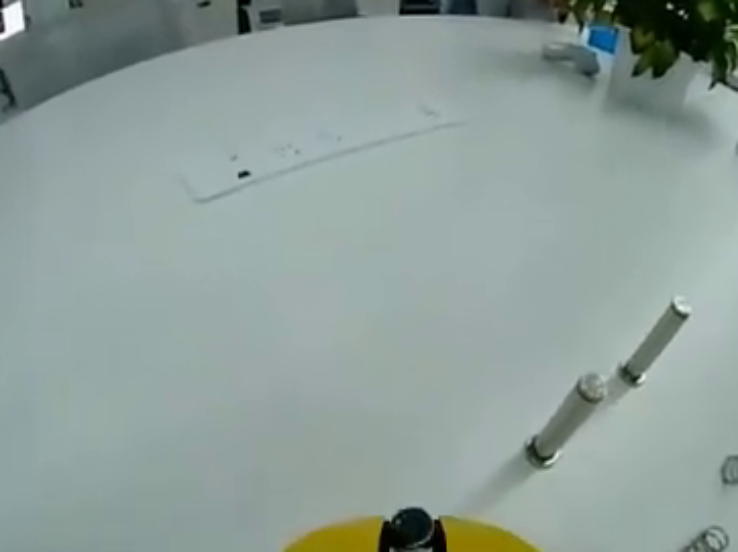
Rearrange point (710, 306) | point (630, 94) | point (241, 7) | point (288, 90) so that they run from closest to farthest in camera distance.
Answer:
point (710, 306) < point (288, 90) < point (630, 94) < point (241, 7)

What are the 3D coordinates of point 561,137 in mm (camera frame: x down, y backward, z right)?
(-161, -434, 210)

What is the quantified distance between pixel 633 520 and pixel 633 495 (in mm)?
13

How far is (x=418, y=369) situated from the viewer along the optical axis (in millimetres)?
209

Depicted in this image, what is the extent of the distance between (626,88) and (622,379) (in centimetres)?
60.7

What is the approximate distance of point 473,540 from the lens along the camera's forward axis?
0.08 metres

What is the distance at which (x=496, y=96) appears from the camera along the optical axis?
51.7cm

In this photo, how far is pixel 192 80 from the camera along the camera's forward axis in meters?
0.56

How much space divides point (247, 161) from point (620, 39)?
1.974 ft

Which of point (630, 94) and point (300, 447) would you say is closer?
point (300, 447)

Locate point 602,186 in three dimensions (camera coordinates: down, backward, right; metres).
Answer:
(-0.090, -0.358, 0.216)

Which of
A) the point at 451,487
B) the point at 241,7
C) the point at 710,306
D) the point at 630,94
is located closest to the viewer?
the point at 451,487

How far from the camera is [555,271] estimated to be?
0.869 ft

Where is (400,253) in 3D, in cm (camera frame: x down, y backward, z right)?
(-1.4, -27.4, 2.0)

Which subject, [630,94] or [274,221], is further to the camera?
[630,94]

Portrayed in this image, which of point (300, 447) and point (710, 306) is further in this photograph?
point (710, 306)

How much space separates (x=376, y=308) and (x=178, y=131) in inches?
13.05

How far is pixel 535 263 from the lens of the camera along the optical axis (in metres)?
0.27

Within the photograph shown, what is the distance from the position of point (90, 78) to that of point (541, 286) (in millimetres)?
992

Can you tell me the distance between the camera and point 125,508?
151 mm

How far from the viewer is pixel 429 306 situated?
0.24 m

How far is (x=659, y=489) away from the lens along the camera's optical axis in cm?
15.4

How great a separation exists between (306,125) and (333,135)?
0.04 m
